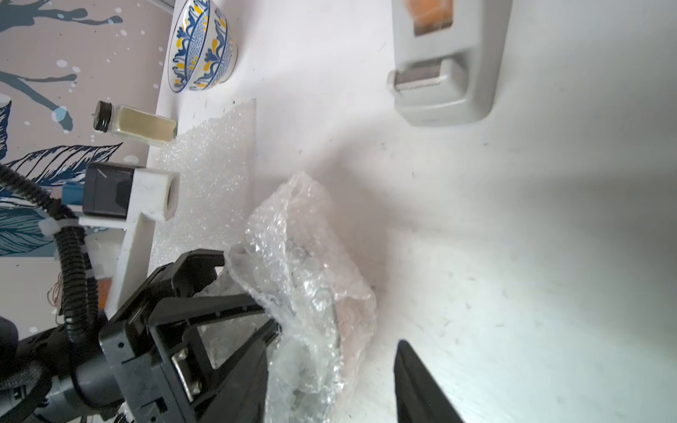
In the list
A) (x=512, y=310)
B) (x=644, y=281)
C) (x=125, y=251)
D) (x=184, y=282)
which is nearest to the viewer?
(x=644, y=281)

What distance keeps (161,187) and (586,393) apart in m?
0.24

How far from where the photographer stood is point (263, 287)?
0.522 ft

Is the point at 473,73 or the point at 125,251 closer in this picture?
the point at 473,73

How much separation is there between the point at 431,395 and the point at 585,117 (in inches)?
5.55

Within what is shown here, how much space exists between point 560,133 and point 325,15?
8.50 inches

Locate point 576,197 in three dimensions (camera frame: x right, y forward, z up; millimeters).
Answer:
(112, 136, 7)

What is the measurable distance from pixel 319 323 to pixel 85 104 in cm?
66.6

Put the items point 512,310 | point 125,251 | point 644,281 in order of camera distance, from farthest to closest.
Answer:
1. point 125,251
2. point 512,310
3. point 644,281

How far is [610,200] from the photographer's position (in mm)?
129

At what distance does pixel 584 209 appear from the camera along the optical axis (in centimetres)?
13.4

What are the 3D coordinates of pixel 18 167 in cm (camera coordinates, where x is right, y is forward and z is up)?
(-56.5, 47.7, 7.2)

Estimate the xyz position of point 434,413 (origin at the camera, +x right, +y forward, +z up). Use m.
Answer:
(0.022, 0.068, -0.043)

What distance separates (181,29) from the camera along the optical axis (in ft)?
1.21

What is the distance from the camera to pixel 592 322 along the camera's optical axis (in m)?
0.13

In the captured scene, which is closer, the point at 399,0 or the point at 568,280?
the point at 568,280

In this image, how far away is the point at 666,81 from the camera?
12.0cm

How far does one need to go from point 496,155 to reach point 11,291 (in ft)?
2.53

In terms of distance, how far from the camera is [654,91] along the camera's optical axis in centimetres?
12.2

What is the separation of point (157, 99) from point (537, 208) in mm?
732

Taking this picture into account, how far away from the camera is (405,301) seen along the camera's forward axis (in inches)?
7.32

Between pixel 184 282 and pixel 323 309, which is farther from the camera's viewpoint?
pixel 184 282

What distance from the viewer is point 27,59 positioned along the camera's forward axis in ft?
1.52
